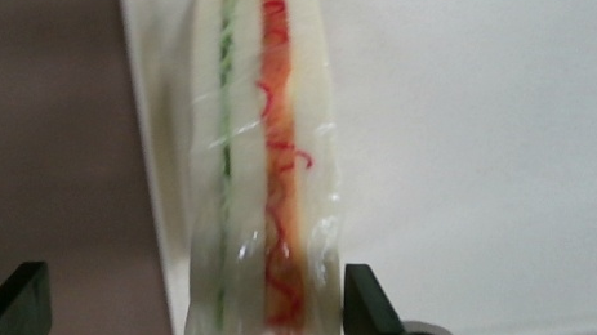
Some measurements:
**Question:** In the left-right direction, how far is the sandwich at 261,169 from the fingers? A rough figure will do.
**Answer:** Right: 2cm.

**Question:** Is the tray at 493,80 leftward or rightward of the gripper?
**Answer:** Right.

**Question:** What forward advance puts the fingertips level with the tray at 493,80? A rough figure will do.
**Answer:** 8cm.

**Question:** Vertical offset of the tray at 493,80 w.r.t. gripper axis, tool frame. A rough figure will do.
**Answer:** Up: 5cm.

